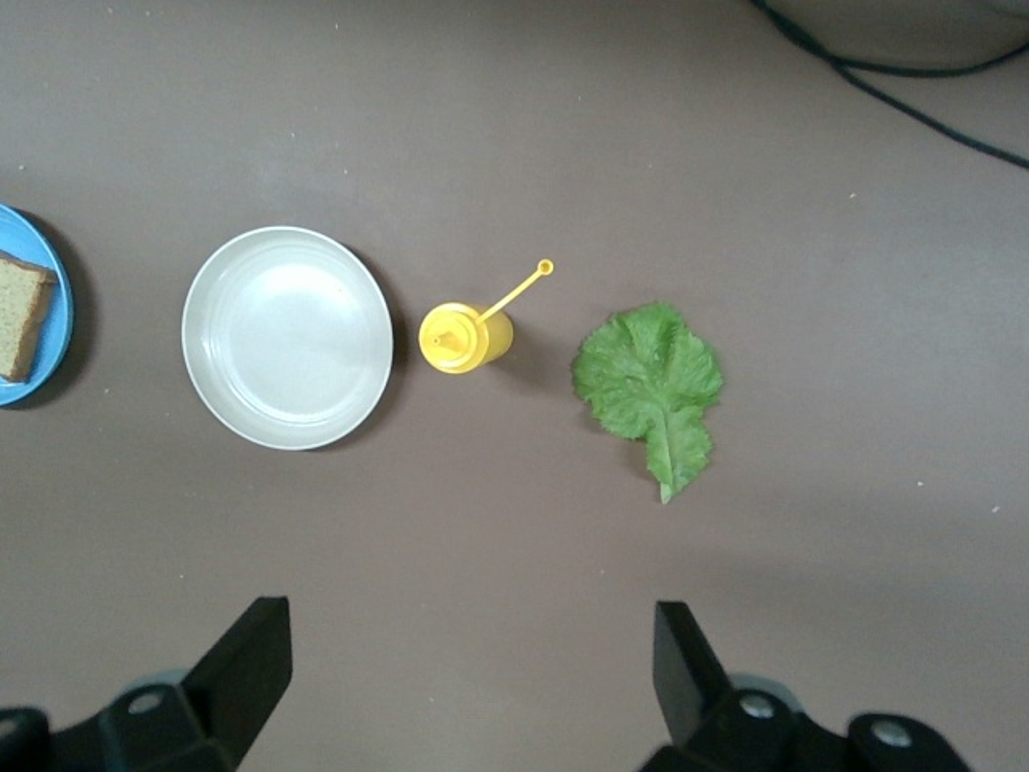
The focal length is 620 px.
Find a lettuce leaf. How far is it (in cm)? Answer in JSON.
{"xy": [645, 373], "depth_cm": 52.4}
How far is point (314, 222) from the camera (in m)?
0.563
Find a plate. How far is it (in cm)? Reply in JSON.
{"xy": [286, 330], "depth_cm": 57.1}
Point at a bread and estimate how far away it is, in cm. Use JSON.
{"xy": [26, 285], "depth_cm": 57.5}
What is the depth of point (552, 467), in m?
0.562
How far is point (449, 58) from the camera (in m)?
0.532
